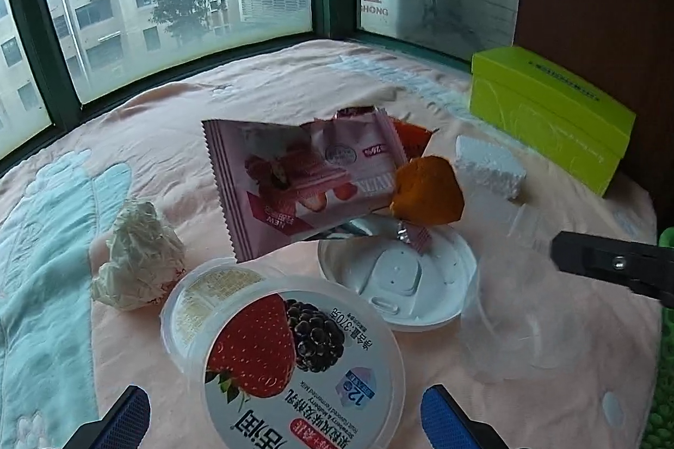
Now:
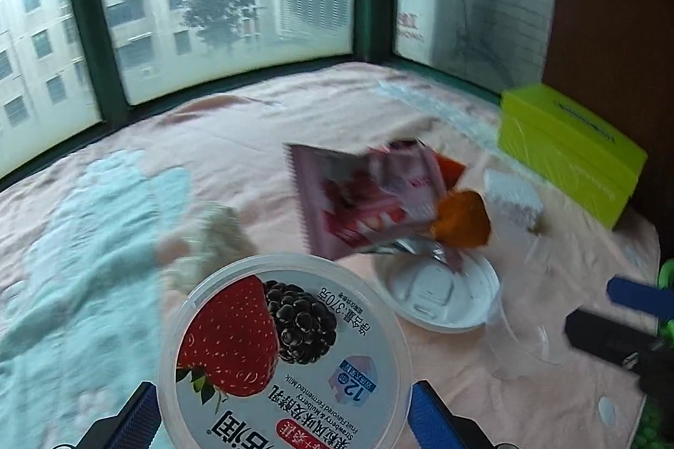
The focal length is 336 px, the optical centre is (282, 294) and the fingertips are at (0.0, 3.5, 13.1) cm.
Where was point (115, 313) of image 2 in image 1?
[49, 329]
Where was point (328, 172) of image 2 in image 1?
[252, 147]
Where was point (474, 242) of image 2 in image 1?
[444, 217]
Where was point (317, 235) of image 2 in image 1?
[245, 222]
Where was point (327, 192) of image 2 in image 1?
[250, 171]
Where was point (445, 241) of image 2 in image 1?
[408, 218]
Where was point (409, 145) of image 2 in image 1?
[363, 112]
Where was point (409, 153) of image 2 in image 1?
[361, 119]
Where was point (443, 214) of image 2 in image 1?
[402, 186]
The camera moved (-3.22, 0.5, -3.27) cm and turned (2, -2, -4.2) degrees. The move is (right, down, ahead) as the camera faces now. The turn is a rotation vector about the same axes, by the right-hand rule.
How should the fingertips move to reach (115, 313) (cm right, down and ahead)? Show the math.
Match in image 1: (49, 329)
Lens distortion: too large to triangulate
Depth ≈ 22.9 cm
Right of the camera ≈ -12.5 cm
Down from the camera ≈ 1.4 cm
From the fingertips = (right, down, depth) - fingertips = (-12.5, 1.4, 22.9) - (0.0, 3.5, 13.1) = (-12.5, -2.1, 9.8) cm
Between the fingers? no
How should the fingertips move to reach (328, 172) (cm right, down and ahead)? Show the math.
Match in image 1: (252, 147)
Lens distortion: small
Corrected for the turn = (252, 147) rotated by (-2, 2, 4.2) degrees = (274, 160)
Disparity in x = 274 - 328 = -54 px
Pixels from centre = 274 - 282 = -8 px
Depth = (focal length × move right - pixels from centre × move ahead) / disparity = (336 × (-3.22) - (-8) × (-3.27)) / (-54) = (-1081.92 - 26.16) / (-54) = -1108.08 / (-54) = 20.5 cm
Right of the camera ≈ 3.0 cm
Down from the camera ≈ -7.9 cm
From the fingertips = (right, down, depth) - fingertips = (3.0, -7.9, 20.5) - (0.0, 3.5, 13.1) = (3.0, -11.4, 7.4) cm
Between the fingers? no
